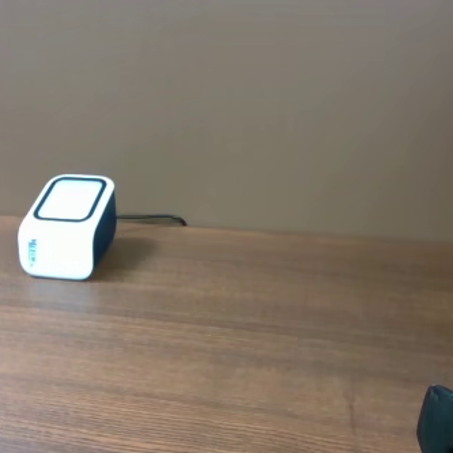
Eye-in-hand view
Distance of the white barcode scanner from the gripper fingertips?
(A) 42 cm (B) 76 cm
Answer:
(A) 42 cm
